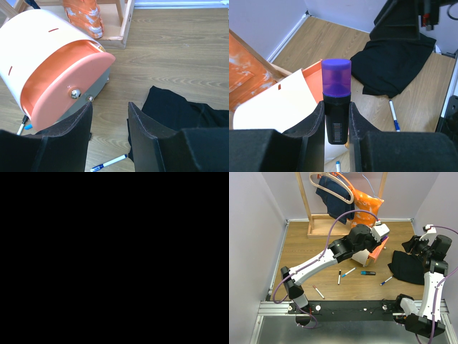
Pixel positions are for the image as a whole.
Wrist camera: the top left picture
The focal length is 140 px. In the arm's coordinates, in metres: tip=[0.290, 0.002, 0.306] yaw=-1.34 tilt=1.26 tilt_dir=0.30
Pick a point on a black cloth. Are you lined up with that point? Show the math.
Black cloth: at (186, 111)
Going straight down, the gripper lands at: (133, 129)
Offset right in the image ≈ 0.147 m
Offset up in the image ≈ 0.039 m
Image right, in the arm's axes = (cos(yaw), sin(yaw)) = (cos(-1.34), sin(-1.34)) = (0.229, -0.973)
Image up, in the arm's axes = (-sin(yaw), cos(yaw)) = (0.973, 0.229)
Move = offset right · image right + offset up · image up = 0.147 · (0.229, -0.973) + 0.039 · (0.973, 0.229) = (0.072, -0.134) m
Goal = tip + move = (0.290, 0.002) + (0.072, -0.134) = (0.362, -0.132) m
Length of the move = √(0.072² + (-0.134)²) = 0.152 m
Lined up (within 0.02 m)? 0.152 ≥ 0.02, so no
